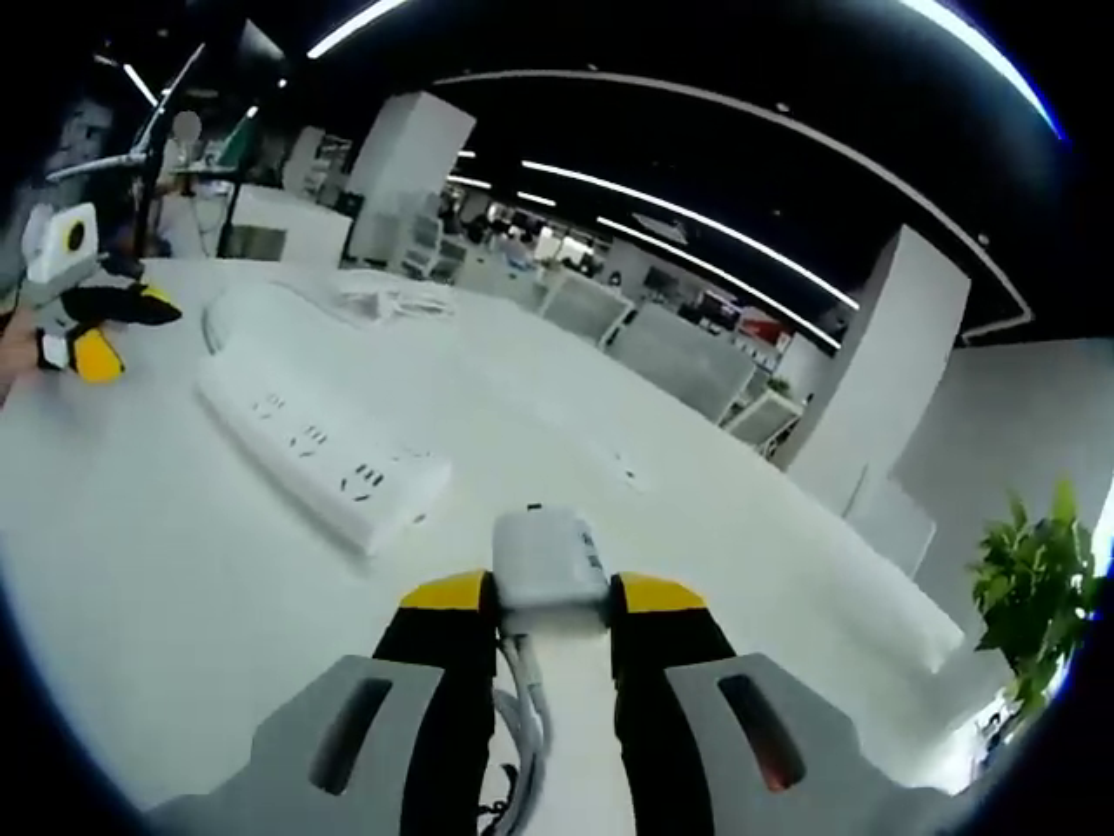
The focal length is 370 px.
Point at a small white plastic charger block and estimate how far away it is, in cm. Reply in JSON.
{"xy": [547, 565], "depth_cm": 10.9}
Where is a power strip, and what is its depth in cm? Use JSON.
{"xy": [369, 486], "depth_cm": 18.1}
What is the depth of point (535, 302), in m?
2.46
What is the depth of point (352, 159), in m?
3.71
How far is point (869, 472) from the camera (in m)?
1.57
